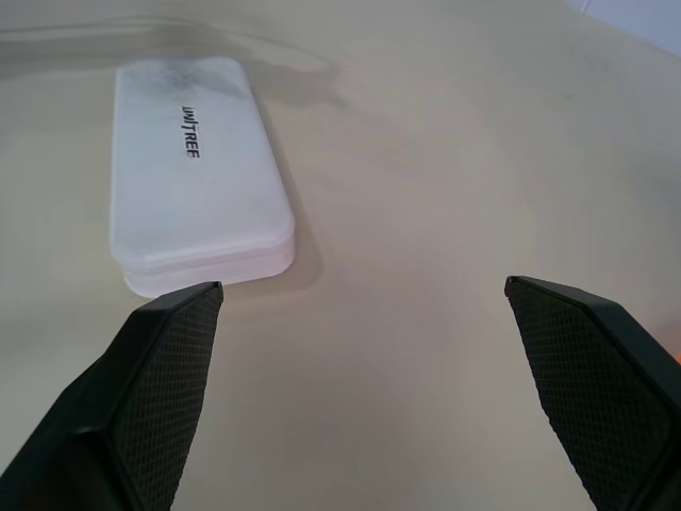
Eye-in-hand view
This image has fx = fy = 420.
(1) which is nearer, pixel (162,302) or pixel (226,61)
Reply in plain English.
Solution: Going with pixel (162,302).
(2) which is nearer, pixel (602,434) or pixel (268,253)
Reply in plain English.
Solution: Going with pixel (602,434).
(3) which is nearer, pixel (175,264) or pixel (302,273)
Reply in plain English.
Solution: Going with pixel (175,264).
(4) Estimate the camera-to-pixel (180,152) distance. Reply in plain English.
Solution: I'd say 20.6 centimetres.
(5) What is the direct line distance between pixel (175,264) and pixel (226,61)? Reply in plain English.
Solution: It's about 16.1 centimetres.
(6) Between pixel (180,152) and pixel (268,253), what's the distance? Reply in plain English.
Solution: About 7.1 centimetres apart.
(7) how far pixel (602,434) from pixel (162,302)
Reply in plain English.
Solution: Approximately 7.9 centimetres.
